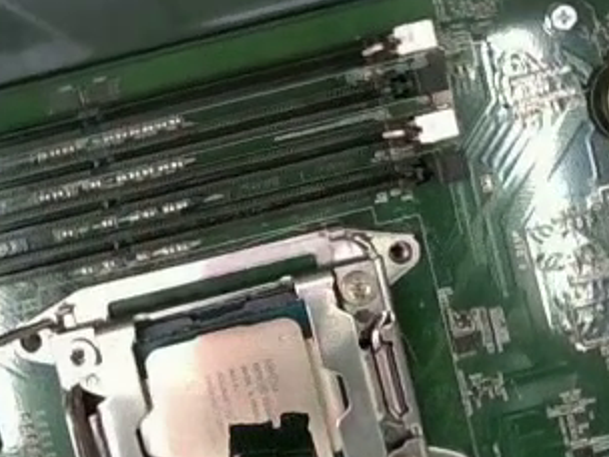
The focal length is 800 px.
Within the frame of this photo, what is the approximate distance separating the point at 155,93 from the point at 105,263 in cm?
4.4

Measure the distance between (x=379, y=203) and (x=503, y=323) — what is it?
43 mm

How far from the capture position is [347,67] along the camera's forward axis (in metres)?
0.191

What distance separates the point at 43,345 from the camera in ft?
0.643

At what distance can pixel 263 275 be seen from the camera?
0.198 meters

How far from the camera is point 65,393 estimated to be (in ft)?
0.638

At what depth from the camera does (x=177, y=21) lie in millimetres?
170

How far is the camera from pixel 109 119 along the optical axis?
19.0 centimetres

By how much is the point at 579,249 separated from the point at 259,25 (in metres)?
0.097

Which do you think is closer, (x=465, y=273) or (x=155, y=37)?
(x=155, y=37)

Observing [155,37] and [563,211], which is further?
[563,211]

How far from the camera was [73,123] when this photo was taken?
190 mm

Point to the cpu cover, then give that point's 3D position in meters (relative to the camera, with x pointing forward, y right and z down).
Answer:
(367, 351), at (0.198, 0.015, 0.029)

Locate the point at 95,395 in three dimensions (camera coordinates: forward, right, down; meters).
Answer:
(0.197, -0.052, 0.041)

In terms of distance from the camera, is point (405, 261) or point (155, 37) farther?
point (405, 261)

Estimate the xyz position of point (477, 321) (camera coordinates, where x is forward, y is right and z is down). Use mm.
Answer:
(205, 42, 23)

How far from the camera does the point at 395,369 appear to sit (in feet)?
0.652

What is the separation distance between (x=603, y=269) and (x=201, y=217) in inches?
3.96
